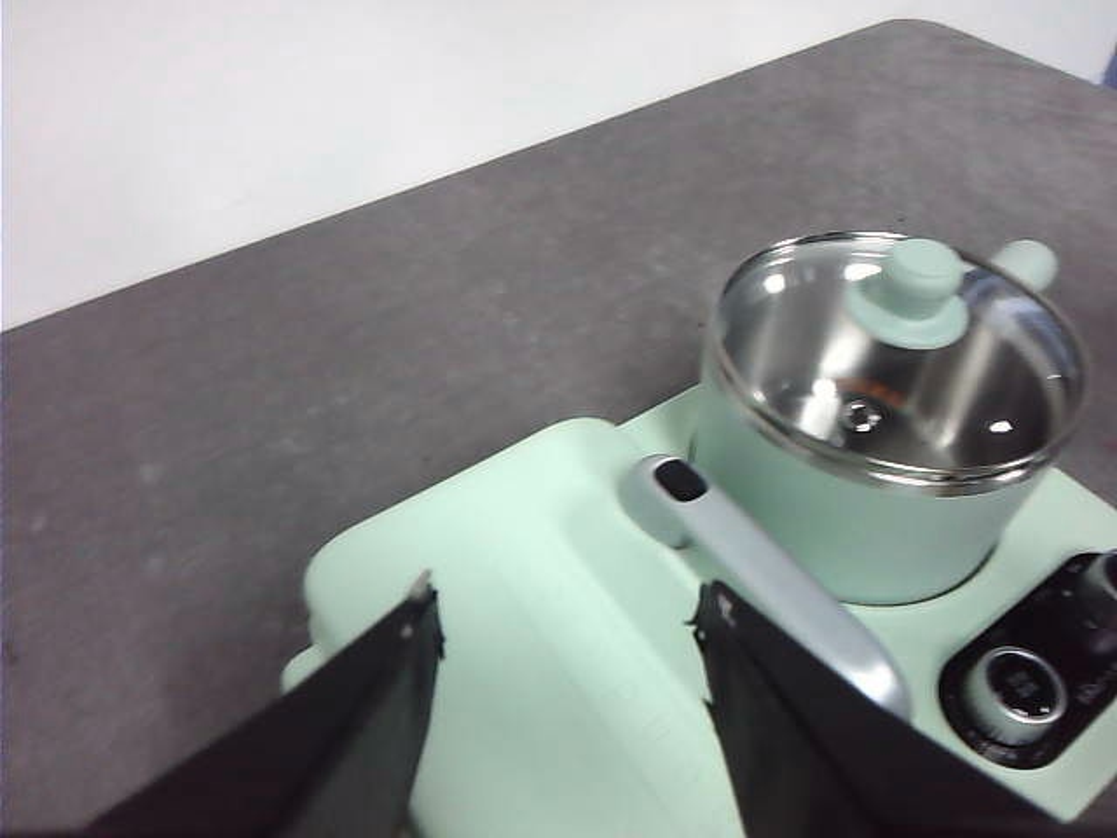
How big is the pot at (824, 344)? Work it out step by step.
Actual size ≈ 16.0 cm
Edges: (877, 603), (899, 236)
Size in the image = sqrt((899 - 877)^2 + (603 - 236)^2) = 368 px
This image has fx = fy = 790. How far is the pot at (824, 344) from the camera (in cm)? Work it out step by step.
Depth = focal length * actual size / size in the image = 790 * 16.0 / 368 = 34.3 cm
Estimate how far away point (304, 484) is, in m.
0.482
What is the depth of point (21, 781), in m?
0.362
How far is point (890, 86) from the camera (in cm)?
84.6
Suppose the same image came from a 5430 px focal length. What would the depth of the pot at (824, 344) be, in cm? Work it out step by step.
Depth = focal length * actual size / size in the image = 5430 * 16.0 / 368 = 236.1 cm
